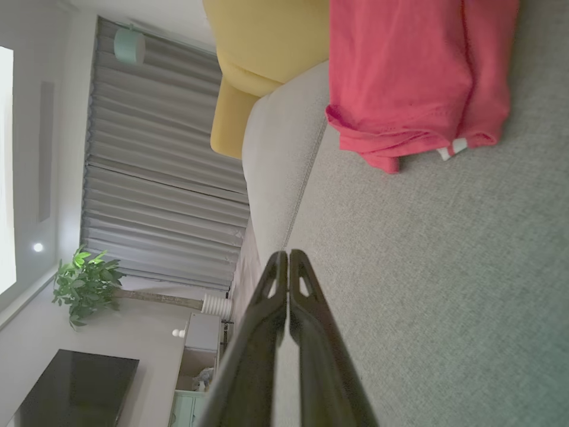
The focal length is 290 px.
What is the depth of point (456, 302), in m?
0.143
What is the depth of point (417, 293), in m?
0.166
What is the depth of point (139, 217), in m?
3.805
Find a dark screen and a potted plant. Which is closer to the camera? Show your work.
Dark screen: pixel (77, 388), depth ≈ 235.7 cm
Potted plant: pixel (86, 284), depth ≈ 305.7 cm
Comparison: 235.7 < 305.7
Closer: dark screen
